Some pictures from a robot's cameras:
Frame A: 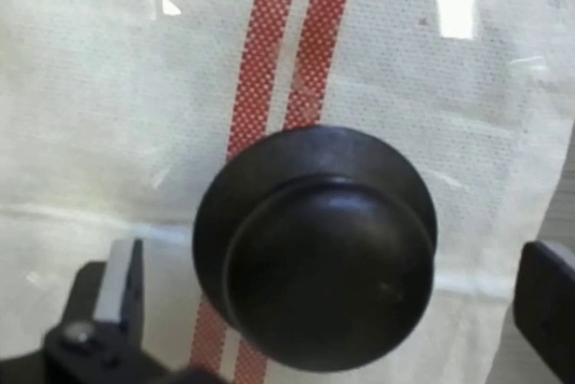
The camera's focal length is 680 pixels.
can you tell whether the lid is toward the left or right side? left
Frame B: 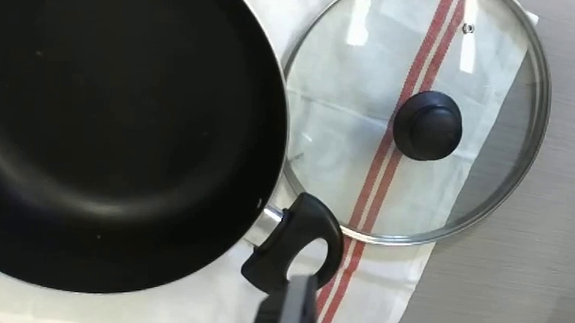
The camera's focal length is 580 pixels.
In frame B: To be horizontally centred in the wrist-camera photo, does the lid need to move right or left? left
